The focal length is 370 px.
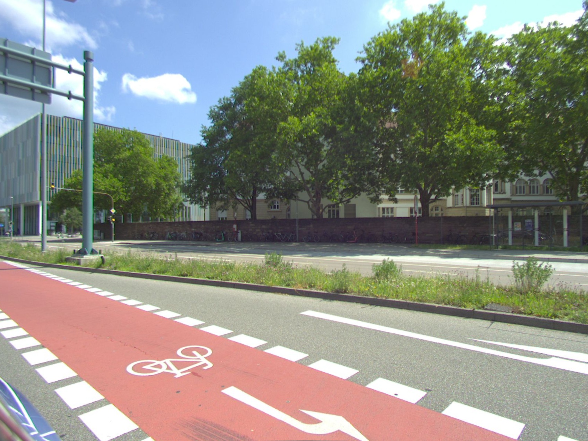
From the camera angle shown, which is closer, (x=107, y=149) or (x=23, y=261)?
(x=23, y=261)

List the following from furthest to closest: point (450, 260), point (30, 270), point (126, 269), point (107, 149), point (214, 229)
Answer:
point (107, 149)
point (214, 229)
point (450, 260)
point (30, 270)
point (126, 269)

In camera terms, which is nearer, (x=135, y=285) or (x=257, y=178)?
(x=135, y=285)

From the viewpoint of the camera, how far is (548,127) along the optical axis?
21310mm

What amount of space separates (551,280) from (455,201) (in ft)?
175

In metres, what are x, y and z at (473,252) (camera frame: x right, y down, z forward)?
(10.00, 1.72, 20.01)

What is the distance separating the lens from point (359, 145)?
82.1 feet

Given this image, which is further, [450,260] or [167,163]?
[167,163]

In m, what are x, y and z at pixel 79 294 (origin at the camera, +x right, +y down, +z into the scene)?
(-4.57, 1.53, 8.03)

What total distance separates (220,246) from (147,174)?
24.6 metres

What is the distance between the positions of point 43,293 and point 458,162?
22.1m

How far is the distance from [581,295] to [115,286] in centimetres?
957

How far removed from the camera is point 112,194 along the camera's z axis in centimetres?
4801

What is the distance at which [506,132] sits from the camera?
24.1 metres

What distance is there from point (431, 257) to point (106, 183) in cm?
4264

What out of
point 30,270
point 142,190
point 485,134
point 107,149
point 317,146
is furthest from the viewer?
point 107,149

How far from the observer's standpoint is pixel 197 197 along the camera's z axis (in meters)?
37.8

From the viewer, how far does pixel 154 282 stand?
962 cm

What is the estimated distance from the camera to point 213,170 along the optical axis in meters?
34.5

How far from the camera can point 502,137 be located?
86.4ft

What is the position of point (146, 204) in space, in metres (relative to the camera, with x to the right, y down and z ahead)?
(-24.66, -2.51, 62.37)

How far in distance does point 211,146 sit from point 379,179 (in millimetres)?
17366

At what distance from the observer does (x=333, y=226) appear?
33508 mm
